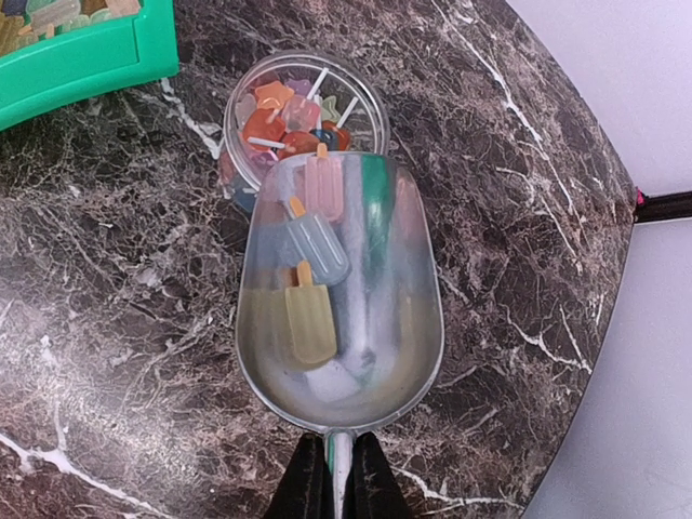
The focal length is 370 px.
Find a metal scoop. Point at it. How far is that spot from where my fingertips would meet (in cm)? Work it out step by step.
Where the fingertips would meet: at (337, 448), depth: about 9.4 cm
Metal scoop: at (385, 319), depth: about 10.0 cm
Forward = object depth - fingertip depth = 10.0 - 9.4 = 0.6 cm
Right of the fingertips: about 1.3 cm
Down from the fingertips: about -3.6 cm
Straight-line distance = sqrt(forward^2 + right^2 + down^2) = sqrt(0.6^2 + 1.3^2 + (-3.6)^2) = 3.9 cm
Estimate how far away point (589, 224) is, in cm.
35.9
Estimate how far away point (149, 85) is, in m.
0.194
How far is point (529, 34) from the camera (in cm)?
34.4
